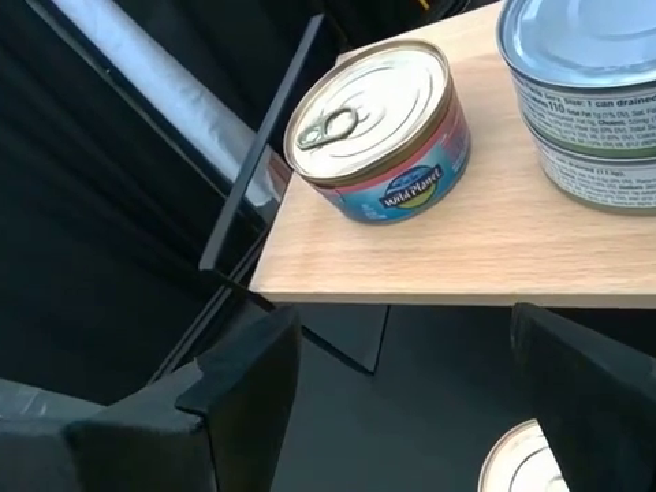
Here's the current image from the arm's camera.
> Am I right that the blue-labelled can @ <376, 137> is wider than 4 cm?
Yep
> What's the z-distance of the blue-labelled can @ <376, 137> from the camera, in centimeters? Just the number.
18.8
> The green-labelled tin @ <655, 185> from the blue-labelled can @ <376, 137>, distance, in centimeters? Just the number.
10.3
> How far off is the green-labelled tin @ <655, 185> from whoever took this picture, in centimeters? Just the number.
14.3
